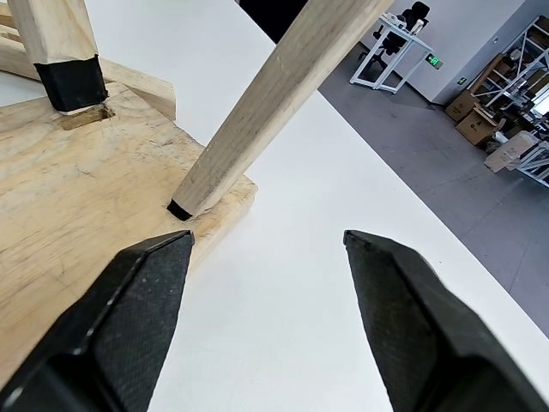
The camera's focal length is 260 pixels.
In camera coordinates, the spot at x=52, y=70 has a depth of fourteen centimetres.
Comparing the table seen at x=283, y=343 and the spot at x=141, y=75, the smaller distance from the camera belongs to the table seen at x=283, y=343.
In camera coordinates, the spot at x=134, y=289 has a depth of six centimetres.
